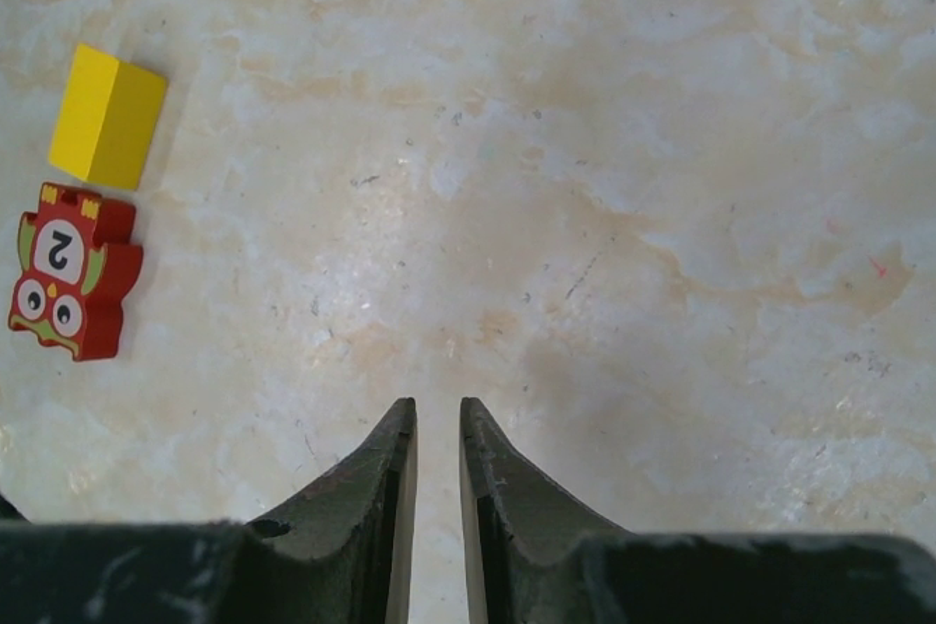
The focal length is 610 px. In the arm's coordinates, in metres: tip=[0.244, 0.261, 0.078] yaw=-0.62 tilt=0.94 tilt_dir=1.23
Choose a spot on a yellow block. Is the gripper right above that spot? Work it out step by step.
Yellow block: at (115, 93)
Spot straight below the gripper: (508, 389)
Error right in the image ≈ -0.152 m
Error up in the image ≈ 0.114 m
Image right, in the arm's axes = (cos(yaw), sin(yaw)) = (cos(-0.62), sin(-0.62)) = (0.814, -0.581)
Image up, in the arm's axes = (-sin(yaw), cos(yaw)) = (0.581, 0.814)
Move = error right × image right + error up × image up = -0.152 × (0.814, -0.581) + 0.114 × (0.581, 0.814) = (-0.057, 0.181) m
New position = tip + move = (0.244, 0.261) + (-0.057, 0.181) = (0.187, 0.442) m
Length of the move = √((-0.057)² + 0.181²) = 0.190 m
Lined up (within 0.02 m)? 0.190 ≥ 0.02, so no
